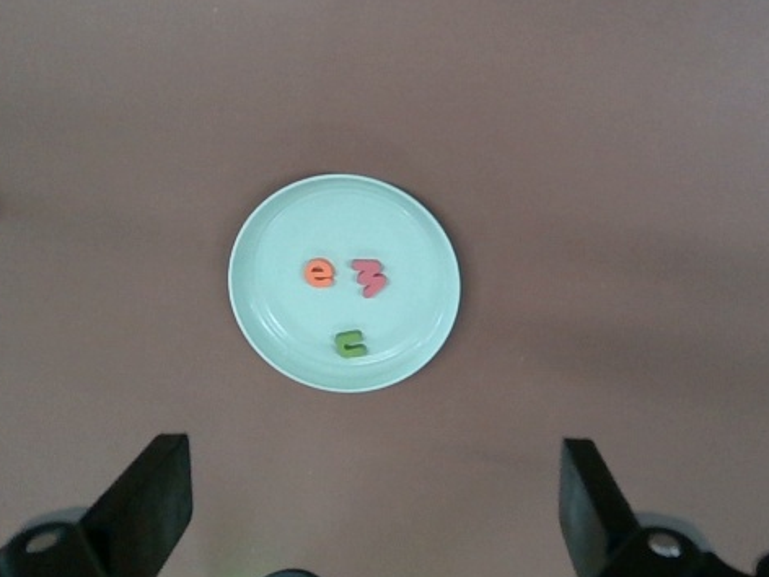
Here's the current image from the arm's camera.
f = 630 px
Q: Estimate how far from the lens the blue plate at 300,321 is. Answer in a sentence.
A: In this image, the depth of the blue plate at 300,321 is roughly 57.2 centimeters.
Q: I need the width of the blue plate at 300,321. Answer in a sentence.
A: For the blue plate at 300,321, the width is 19.9 centimeters.
